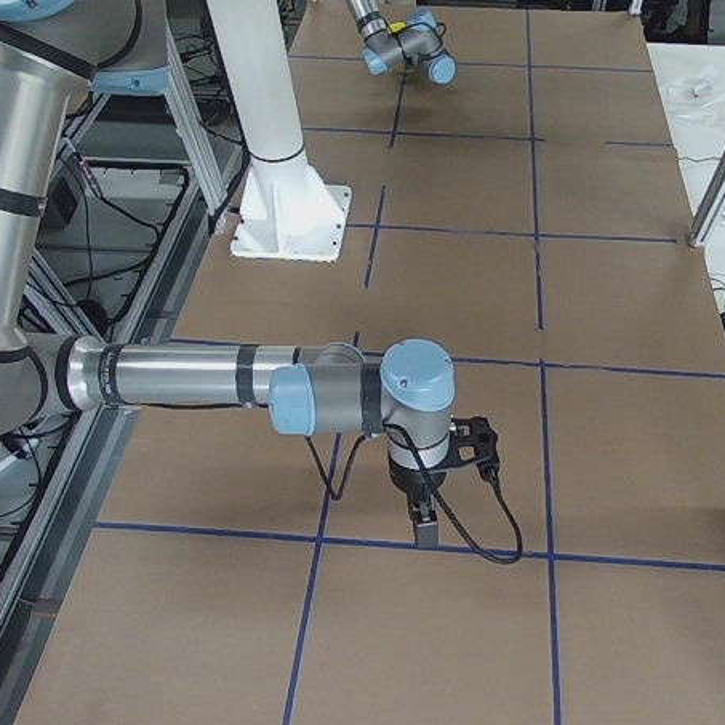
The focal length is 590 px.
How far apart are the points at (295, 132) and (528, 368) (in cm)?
70.2
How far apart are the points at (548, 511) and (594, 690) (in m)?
0.287
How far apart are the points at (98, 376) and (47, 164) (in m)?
0.250
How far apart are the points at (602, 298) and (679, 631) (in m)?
0.714
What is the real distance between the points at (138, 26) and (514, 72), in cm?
154.2
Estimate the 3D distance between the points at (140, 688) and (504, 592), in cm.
57.8
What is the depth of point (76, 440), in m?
1.952
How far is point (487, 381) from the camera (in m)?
1.216
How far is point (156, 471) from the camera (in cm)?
109.7
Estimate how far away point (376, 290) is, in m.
1.358
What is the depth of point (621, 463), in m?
1.110
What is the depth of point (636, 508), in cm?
105.8
